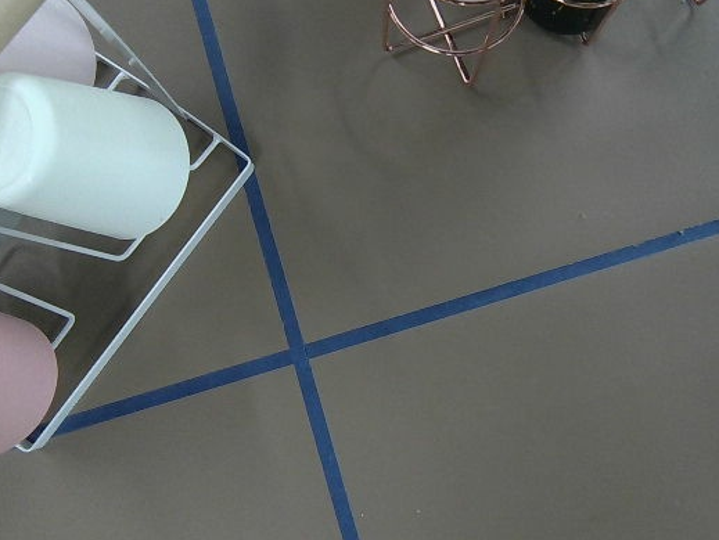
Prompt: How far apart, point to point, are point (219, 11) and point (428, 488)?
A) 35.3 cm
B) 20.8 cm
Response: A) 35.3 cm

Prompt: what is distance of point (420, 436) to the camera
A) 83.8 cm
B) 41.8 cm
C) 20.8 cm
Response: B) 41.8 cm

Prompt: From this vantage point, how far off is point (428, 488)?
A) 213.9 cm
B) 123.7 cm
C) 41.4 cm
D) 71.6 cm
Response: C) 41.4 cm

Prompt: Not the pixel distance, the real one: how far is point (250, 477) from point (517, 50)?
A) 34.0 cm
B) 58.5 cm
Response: A) 34.0 cm

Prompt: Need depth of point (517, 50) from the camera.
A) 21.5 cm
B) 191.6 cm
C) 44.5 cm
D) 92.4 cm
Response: C) 44.5 cm

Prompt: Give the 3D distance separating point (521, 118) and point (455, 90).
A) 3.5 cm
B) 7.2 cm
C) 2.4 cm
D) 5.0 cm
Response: D) 5.0 cm

